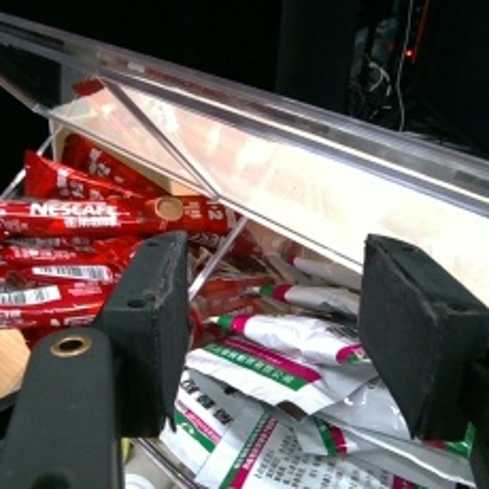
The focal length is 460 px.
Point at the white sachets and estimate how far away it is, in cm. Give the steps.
Pixel: (285, 351)
Opposite edges: (285, 354), (295, 315)
Size in pixels = √((295 - 285)² + (354 - 315)²) = 40 px
Physical size ≈ 1.5 cm
Depth = focal length · physical size / size in pixels = 460 · 1.5 / 40 = 17.2 cm
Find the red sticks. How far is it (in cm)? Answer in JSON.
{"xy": [75, 217], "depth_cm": 20.8}
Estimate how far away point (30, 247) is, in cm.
21.2
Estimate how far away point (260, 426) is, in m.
0.171
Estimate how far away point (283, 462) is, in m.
0.157
